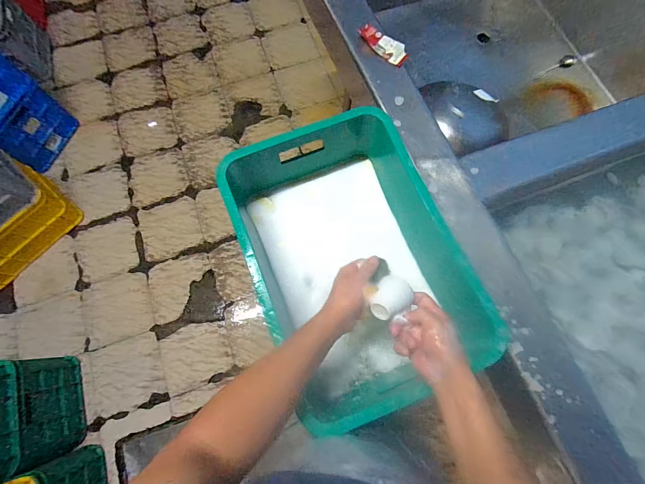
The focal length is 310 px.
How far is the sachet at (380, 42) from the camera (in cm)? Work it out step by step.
Edge pixels: (358, 31), (406, 59)
True size: about 12.7 cm
Size in the image = sqrt((406 - 358)^2 + (59 - 31)^2) = 56 px
Distance from the camera = focal length * true size / size in the image = 310 * 12.7 / 56 = 70.3 cm
